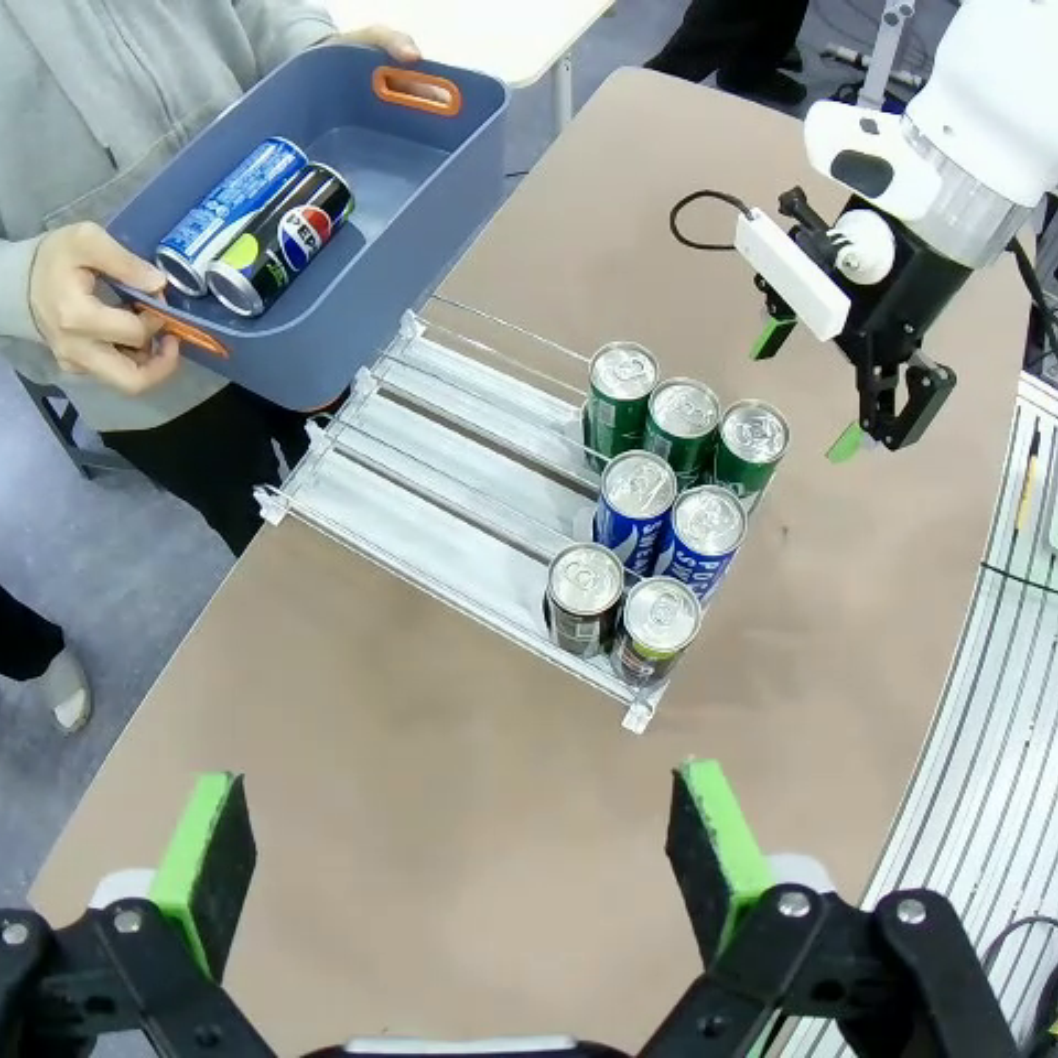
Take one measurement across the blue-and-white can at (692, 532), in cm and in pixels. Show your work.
Actual size ~ 4.7 cm
Edge pixels: (670, 520), (732, 555)
Size in the image = sqrt((732 - 670)**2 + (555 - 520)**2) = 71 px
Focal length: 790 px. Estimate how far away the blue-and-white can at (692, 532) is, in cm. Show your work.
Depth = focal length * actual size / size in the image = 790 * 4.7 / 71 = 52.3 cm
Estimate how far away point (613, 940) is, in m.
0.535
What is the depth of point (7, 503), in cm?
179.6
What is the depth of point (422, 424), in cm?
71.7
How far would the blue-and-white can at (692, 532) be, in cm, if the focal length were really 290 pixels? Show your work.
Depth = focal length * actual size / size in the image = 290 * 4.7 / 71 = 19.2 cm
